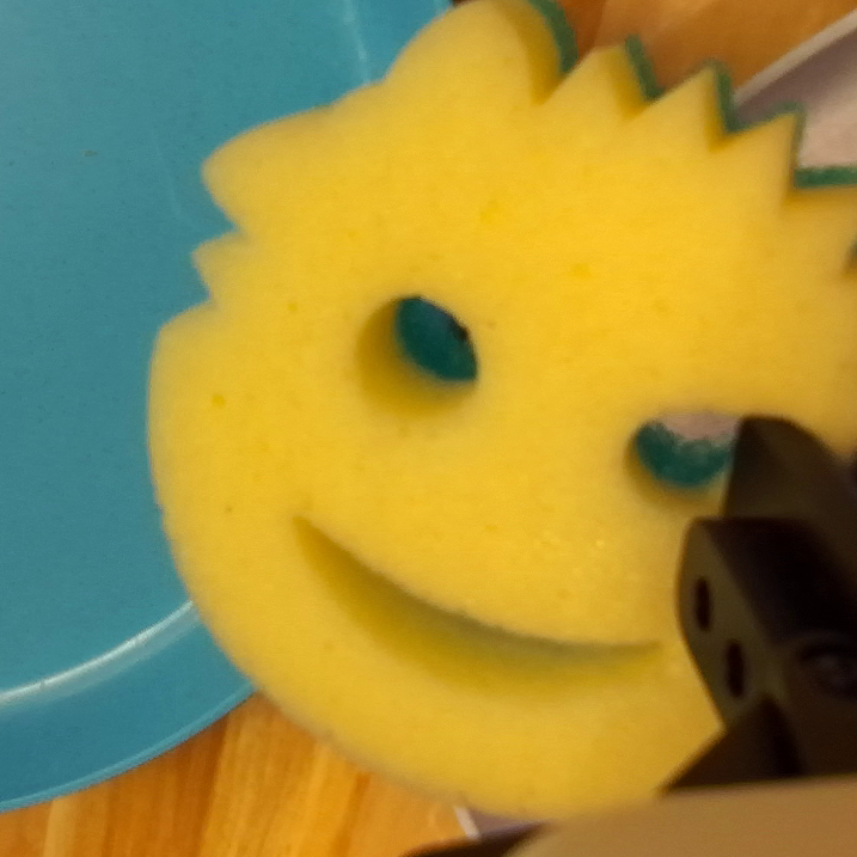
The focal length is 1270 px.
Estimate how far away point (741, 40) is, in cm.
21.1
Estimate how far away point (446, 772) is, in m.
0.17
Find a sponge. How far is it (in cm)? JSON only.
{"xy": [542, 269], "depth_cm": 14.6}
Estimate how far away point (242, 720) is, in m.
0.28
